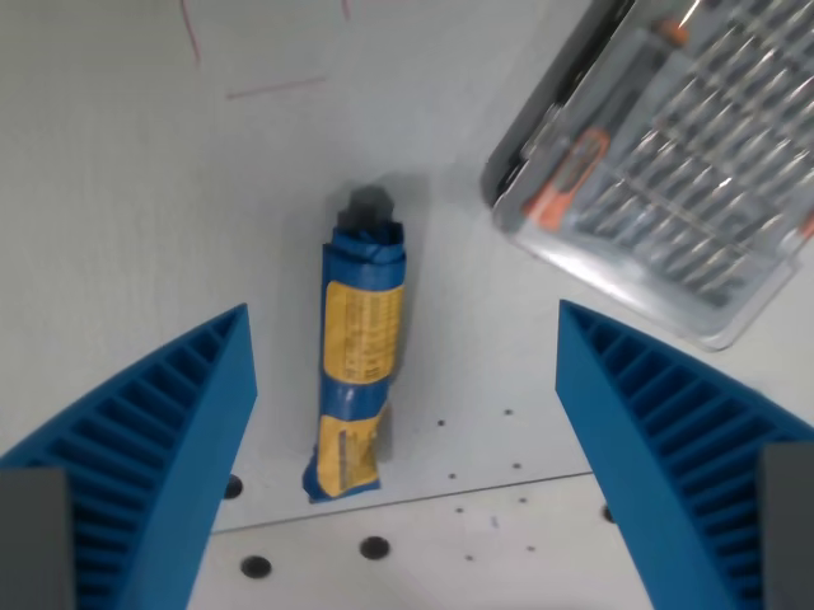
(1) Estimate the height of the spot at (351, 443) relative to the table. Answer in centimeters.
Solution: about 3.1 cm
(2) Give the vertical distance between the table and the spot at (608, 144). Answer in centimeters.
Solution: about 1.7 cm
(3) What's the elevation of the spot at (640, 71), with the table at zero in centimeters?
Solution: about 1.5 cm
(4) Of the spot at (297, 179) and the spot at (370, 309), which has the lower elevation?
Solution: the spot at (297, 179)
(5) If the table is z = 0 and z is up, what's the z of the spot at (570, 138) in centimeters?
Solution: about 1.6 cm
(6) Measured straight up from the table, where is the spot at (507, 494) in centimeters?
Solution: about 0.0 cm
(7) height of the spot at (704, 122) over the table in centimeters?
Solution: about 1.6 cm
